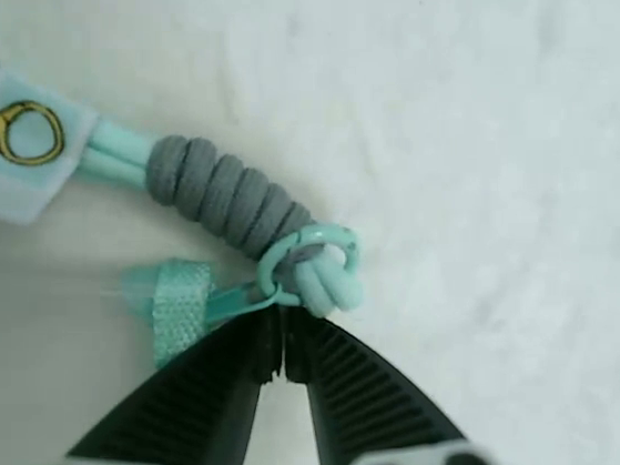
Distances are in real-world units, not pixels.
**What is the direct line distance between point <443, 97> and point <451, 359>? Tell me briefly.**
~3.0 in

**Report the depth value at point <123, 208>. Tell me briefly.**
Estimated at 5.5 in.

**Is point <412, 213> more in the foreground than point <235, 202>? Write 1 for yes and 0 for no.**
0

